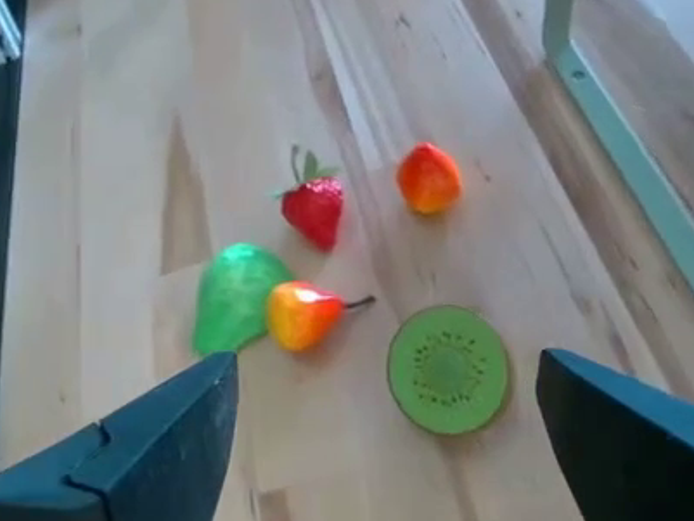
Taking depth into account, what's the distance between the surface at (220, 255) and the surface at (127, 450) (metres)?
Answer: Roughly 0.217 metres
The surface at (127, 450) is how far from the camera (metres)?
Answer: Roughly 0.065 metres
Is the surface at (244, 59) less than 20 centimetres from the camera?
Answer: No
